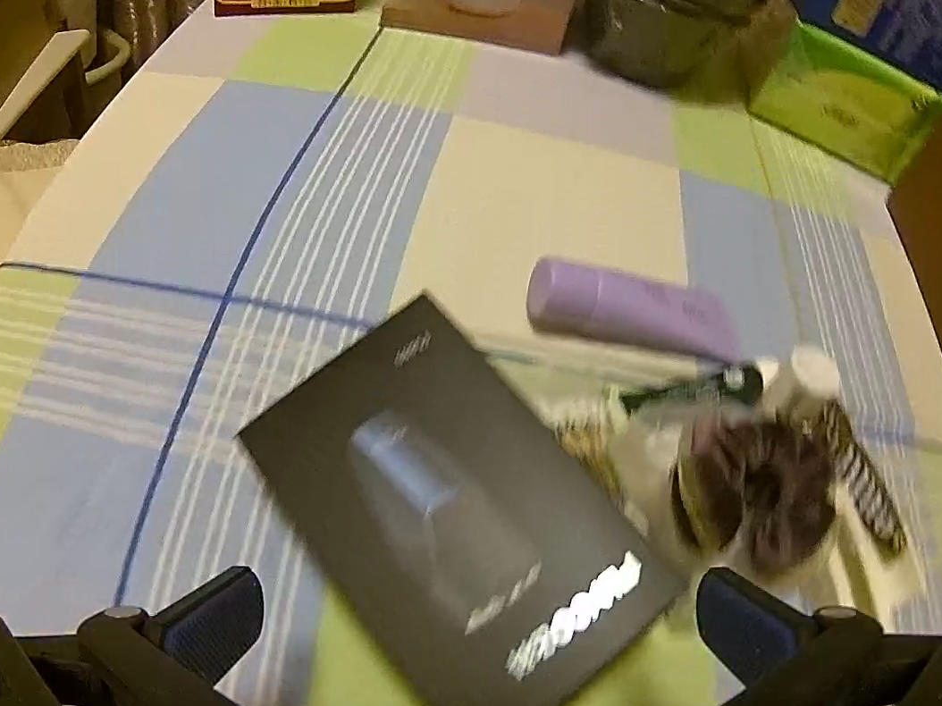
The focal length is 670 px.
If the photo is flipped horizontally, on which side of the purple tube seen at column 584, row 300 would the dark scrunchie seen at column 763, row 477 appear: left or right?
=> left
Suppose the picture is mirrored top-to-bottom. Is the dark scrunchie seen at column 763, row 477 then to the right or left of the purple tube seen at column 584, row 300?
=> right
